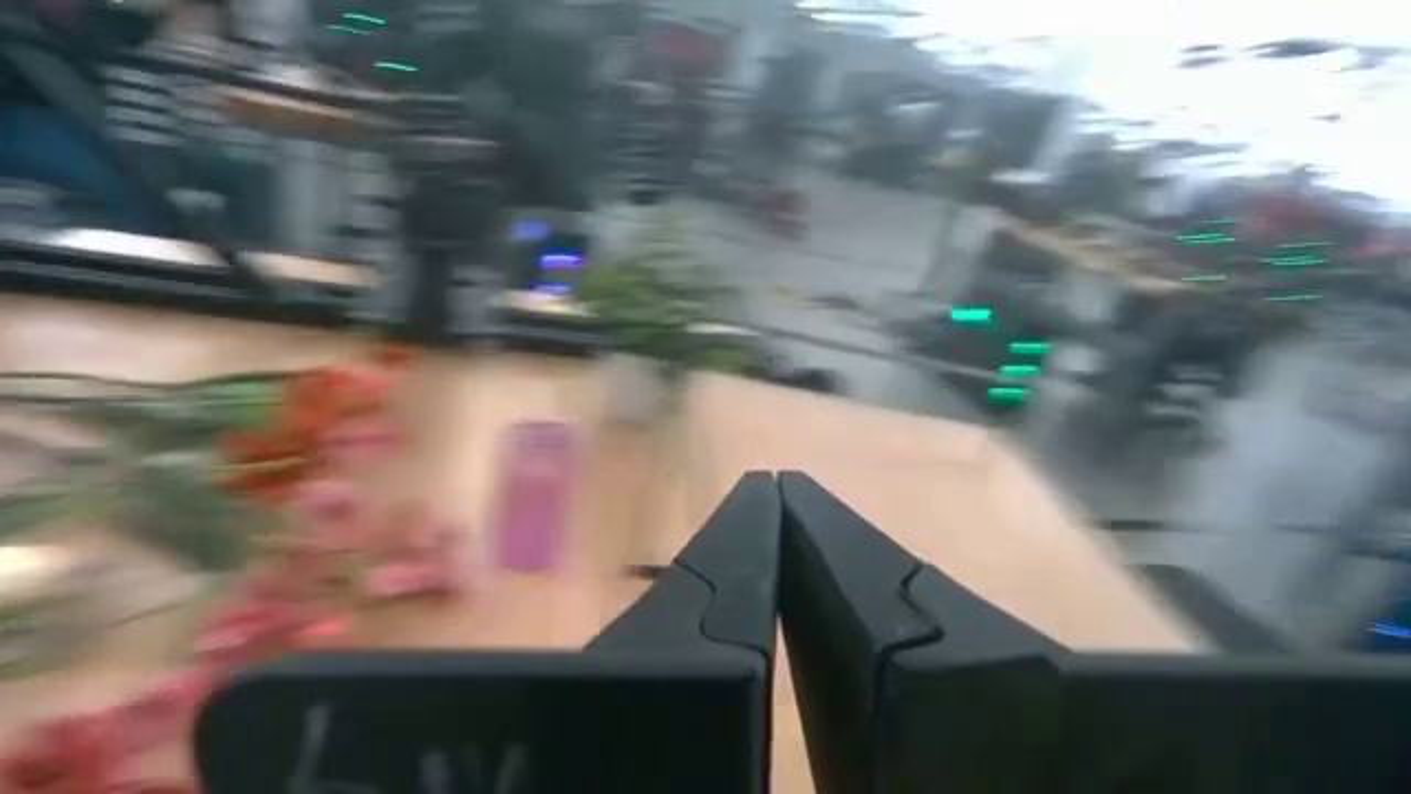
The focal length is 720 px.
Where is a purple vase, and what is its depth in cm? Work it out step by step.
Pixel: (536, 466)
Edges: (523, 571), (544, 422)
Apparent size = sqrt((544 - 523)**2 + (571 - 422)**2) = 150 px
Physical size ~ 9.1 cm
Depth = focal length * physical size / apparent size = 720 * 9.1 / 150 = 43.7 cm
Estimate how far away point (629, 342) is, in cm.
59.1
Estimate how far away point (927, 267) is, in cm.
368.1
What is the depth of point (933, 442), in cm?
38.5
